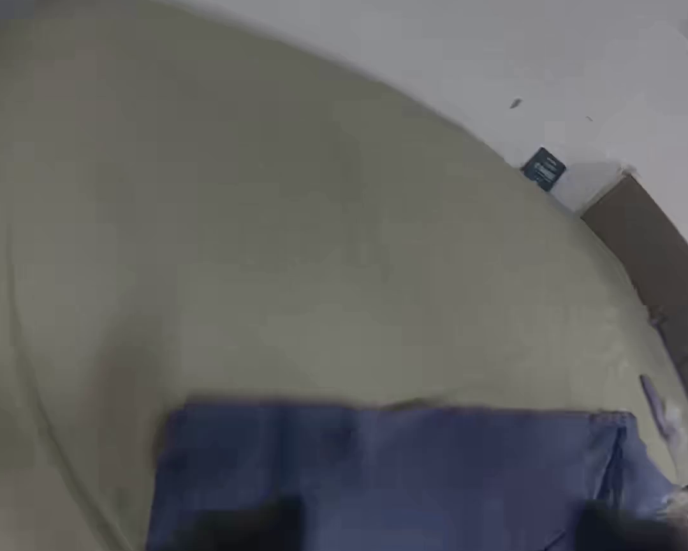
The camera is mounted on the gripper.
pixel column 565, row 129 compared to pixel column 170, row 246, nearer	pixel column 170, row 246
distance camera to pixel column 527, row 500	0.242 m
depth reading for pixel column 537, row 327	0.478 m
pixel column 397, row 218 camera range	0.429 m
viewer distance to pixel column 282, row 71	0.538 m
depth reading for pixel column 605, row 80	0.971 m
